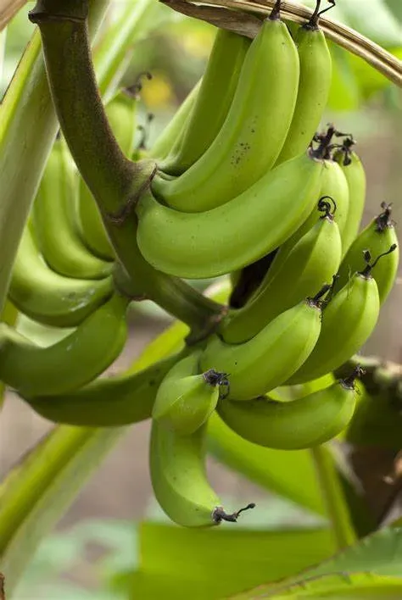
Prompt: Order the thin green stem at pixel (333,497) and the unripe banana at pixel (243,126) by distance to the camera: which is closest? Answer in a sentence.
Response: Of the thin green stem at pixel (333,497) and the unripe banana at pixel (243,126), the shallower in depth is the unripe banana.

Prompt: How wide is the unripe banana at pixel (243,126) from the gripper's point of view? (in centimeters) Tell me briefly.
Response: The unripe banana at pixel (243,126) is roughly 4.0cm across.

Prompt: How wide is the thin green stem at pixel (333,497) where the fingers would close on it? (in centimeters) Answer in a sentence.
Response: The real-world width of the thin green stem at pixel (333,497) is close to 1.9cm.

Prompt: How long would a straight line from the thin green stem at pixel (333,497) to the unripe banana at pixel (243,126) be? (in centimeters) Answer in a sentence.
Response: The thin green stem at pixel (333,497) and the unripe banana at pixel (243,126) sit about 48.1cm from each other.

